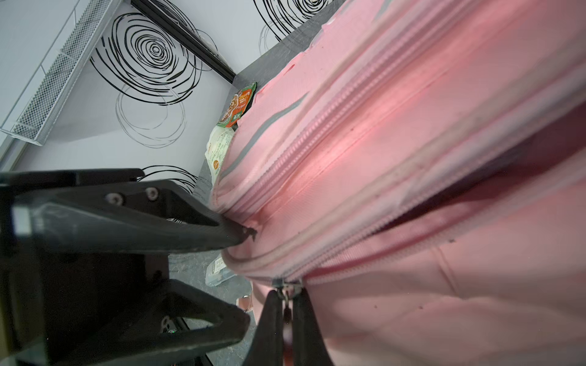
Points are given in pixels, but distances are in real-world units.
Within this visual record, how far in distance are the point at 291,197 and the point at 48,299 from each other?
10.7 centimetres

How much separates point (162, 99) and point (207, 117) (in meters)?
0.150

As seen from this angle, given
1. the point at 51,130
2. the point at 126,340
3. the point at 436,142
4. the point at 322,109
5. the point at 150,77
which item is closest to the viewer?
the point at 436,142

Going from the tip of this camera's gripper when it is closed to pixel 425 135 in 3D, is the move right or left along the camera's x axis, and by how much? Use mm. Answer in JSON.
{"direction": "right", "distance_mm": 39}

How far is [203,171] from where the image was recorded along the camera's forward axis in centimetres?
66.9

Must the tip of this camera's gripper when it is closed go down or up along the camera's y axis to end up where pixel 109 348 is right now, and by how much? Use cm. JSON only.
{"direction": "down", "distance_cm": 1.8}

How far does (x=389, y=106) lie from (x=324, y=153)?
2.6 centimetres

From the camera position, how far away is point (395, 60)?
0.200 feet

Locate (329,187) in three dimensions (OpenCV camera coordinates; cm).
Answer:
(1.6, 0.2, 7.6)

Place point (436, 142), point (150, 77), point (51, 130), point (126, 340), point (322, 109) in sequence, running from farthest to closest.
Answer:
1. point (150, 77)
2. point (51, 130)
3. point (126, 340)
4. point (322, 109)
5. point (436, 142)

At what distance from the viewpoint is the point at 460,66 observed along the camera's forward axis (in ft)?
0.182

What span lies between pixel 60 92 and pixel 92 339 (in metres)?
0.600

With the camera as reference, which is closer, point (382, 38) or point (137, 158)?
point (382, 38)

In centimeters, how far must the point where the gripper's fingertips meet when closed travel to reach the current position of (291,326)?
2.3

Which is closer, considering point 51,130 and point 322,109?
point 322,109

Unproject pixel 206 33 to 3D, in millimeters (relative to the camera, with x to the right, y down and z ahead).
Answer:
(-276, -482, 710)

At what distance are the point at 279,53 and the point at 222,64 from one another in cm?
33.3

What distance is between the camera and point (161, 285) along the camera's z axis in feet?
0.438

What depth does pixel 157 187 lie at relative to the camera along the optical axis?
0.122 m

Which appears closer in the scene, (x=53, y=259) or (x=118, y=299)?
(x=53, y=259)

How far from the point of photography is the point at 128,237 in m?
0.083

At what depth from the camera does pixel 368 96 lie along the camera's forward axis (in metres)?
0.066

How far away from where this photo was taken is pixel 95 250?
0.270ft

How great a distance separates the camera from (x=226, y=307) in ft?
0.364

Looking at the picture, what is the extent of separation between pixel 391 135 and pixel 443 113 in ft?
0.044

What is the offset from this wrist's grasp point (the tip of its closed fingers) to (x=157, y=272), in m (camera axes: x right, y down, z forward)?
(-0.085, 0.007, 0.043)

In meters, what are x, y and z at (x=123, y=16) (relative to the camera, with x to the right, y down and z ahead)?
(-0.486, -0.460, 0.609)
